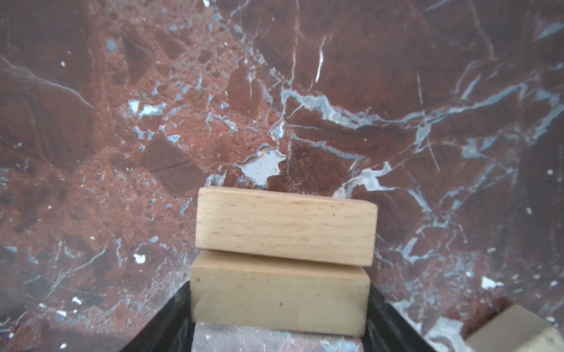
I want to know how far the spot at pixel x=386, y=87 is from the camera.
93 mm
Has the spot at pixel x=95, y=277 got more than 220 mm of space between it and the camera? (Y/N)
N
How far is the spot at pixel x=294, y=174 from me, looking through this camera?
97 mm
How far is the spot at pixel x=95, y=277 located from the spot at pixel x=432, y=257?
172 mm
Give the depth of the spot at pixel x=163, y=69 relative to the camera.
98 mm
